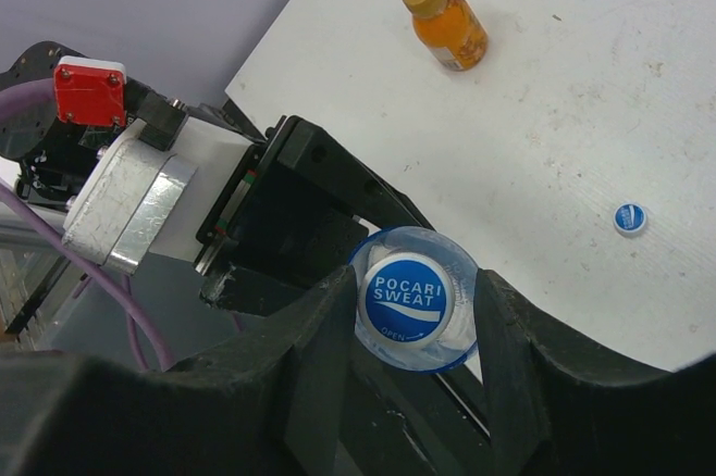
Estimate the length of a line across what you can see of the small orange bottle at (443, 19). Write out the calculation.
True size ≈ 6.0 cm
Opposite edges: (419, 37), (465, 4)
Size in pixels = √((465 − 419)² + (37 − 4)²) = 57 px
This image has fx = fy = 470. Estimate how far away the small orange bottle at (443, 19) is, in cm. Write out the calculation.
Depth = focal length × true size ÷ size in pixels = 470 × 6.0 ÷ 57 = 49.5 cm
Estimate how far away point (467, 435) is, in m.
0.474
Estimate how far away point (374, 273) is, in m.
0.150
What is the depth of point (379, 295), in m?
0.148
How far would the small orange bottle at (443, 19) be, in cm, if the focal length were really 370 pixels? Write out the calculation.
Depth = focal length × true size ÷ size in pixels = 370 × 6.0 ÷ 57 = 38.9 cm
